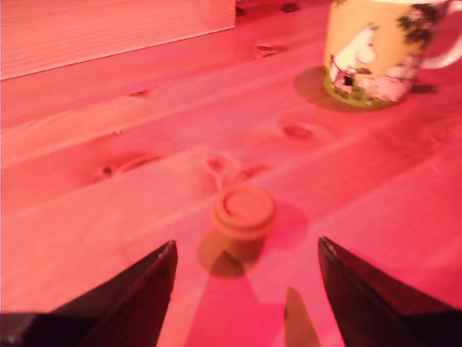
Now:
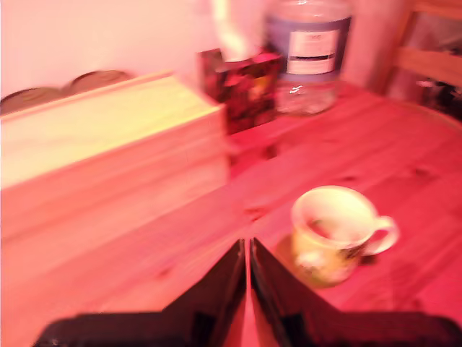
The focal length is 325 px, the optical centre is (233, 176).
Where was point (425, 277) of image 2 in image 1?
out of view
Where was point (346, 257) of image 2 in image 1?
[409, 37]
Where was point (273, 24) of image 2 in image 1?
out of view
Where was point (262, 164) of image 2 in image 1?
[279, 16]
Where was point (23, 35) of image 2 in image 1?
out of view
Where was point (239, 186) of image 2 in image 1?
[249, 30]
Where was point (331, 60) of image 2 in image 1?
out of view
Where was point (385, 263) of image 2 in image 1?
[449, 92]
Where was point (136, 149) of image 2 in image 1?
out of view
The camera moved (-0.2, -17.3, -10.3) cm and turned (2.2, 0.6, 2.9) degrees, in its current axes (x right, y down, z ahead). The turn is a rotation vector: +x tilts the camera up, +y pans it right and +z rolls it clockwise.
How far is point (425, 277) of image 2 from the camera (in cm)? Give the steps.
Same point in image 1: out of view, so can't triangulate
Depth by eye ≈ 37.3 cm
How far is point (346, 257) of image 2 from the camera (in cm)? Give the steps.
Same point in image 1: (409, 37)
Lens distortion: small
With the camera's turn undone = (409, 37) rotated by (-2.2, -0.6, -2.9) degrees = (395, 44)
Parallax in y = 44 − 257 = -213 px
Pixels from centre = 44 − 176 = -132 px
Depth = (focal length × move down − pixels from centre × move ahead) / parallax = (325 × (-17.3) − (-132) × (-10.3)) / (-213) = (-5622.5 − 1359.6) / (-213) = -6982.1 / (-213) = 32.8 cm
